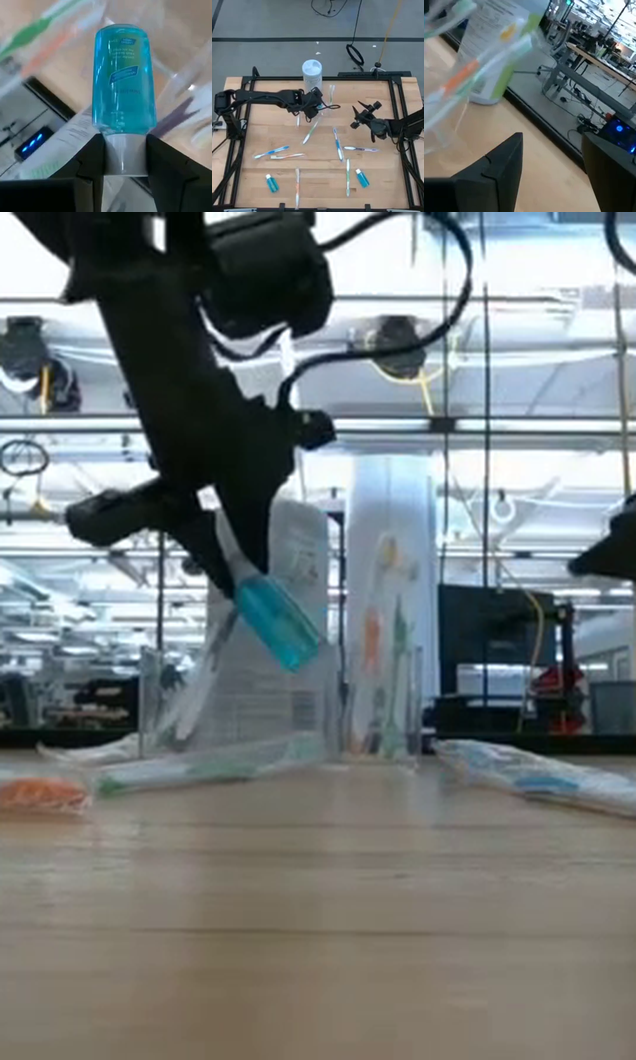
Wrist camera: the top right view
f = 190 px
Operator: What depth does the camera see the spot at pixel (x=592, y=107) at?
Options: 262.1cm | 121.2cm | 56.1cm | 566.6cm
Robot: 262.1cm
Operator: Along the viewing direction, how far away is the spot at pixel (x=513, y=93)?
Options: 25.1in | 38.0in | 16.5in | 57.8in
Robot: 16.5in
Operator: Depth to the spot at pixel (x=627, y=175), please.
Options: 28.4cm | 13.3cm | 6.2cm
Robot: 6.2cm
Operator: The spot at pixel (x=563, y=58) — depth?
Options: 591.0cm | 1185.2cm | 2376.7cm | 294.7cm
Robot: 294.7cm
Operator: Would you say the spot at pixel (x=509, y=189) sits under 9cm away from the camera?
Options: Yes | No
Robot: Yes
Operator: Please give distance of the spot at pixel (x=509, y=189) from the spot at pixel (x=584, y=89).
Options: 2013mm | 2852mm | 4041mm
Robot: 2852mm
